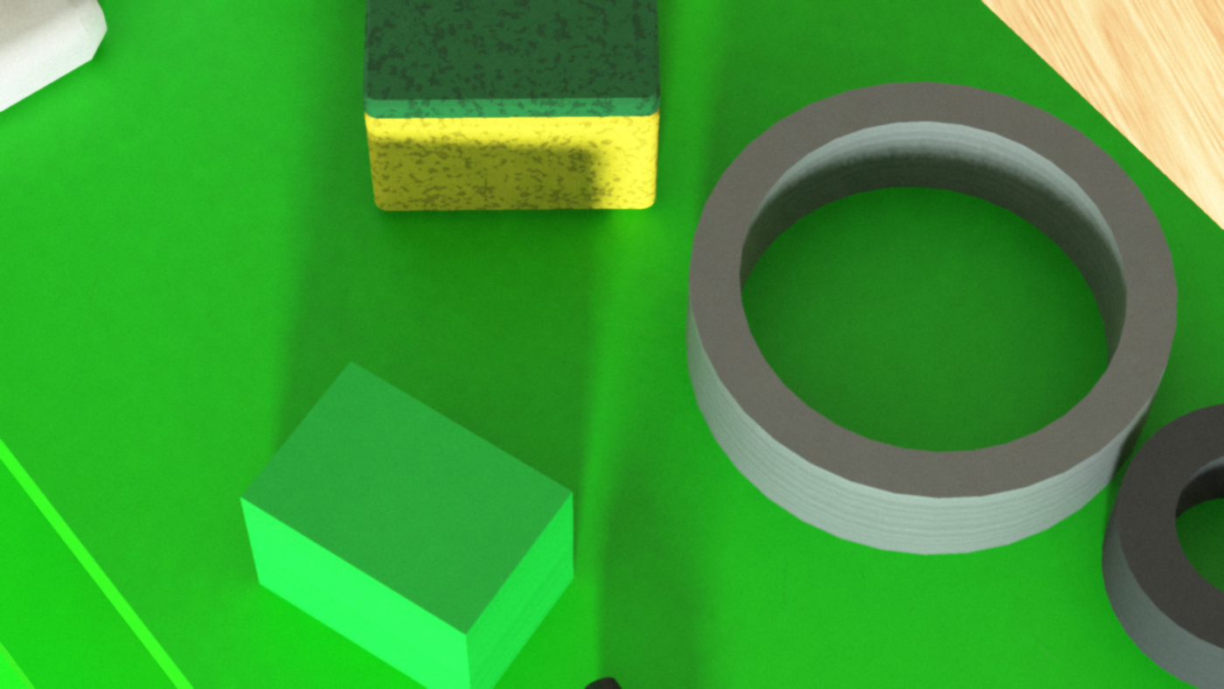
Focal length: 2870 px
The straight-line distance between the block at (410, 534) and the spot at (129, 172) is 12.7 centimeters.
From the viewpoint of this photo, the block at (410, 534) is 52.1 centimeters away.
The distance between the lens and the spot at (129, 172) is 60.3 centimeters.
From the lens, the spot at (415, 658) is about 53.6 centimeters away.
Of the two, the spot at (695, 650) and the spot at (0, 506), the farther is the spot at (0, 506).
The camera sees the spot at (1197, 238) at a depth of 59.7 centimeters.
